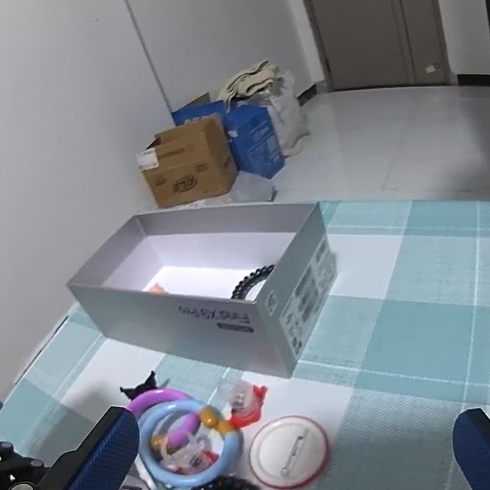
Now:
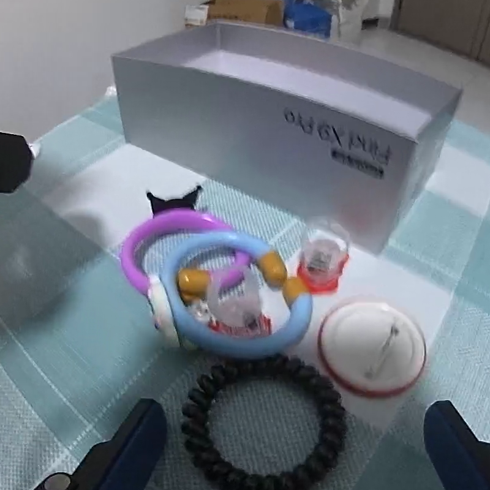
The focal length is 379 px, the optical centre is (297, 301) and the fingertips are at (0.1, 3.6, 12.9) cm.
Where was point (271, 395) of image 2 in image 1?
out of view
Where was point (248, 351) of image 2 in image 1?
[201, 480]
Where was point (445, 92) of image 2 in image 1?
[303, 214]
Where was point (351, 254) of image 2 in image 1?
[268, 384]
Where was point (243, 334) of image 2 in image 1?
[194, 471]
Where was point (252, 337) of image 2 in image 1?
[200, 471]
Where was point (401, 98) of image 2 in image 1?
[280, 229]
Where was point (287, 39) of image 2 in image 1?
[186, 217]
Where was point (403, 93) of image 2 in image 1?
[280, 224]
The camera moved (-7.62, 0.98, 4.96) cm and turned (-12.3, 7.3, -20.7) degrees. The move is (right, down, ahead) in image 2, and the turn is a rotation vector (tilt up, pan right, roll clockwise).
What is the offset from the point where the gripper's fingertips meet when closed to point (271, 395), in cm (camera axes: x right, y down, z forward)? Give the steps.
Match in image 1: out of view, so can't triangulate
Depth ≈ 12.6 cm
Right of the camera = (x − centre x) × depth / focal length = (271 − 297) × 12.6 / 379 = -0.9 cm
Down from the camera = (y − centre y) × depth / focal length = (395 − 301) × 12.6 / 379 = 3.1 cm
From the fingertips = (right, down, depth) − fingertips = (-0.9, 3.1, 12.6) − (0.1, 3.6, 12.9) = (-1.0, -0.5, -0.3) cm
Between the fingers? yes
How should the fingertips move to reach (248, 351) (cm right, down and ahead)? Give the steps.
Match in image 1: (201, 480)
Lens distortion: too large to triangulate
Depth ≈ 11.9 cm
Right of the camera = (x − centre x) × depth / focal length = (248 − 297) × 11.9 / 379 = -1.5 cm
Down from the camera = (y − centre y) × depth / focal length = (351 − 301) × 11.9 / 379 = 1.6 cm
From the fingertips = (right, down, depth) − fingertips = (-1.5, 1.6, 11.9) − (0.1, 3.6, 12.9) = (-1.6, -2.0, -1.0) cm
Between the fingers? no
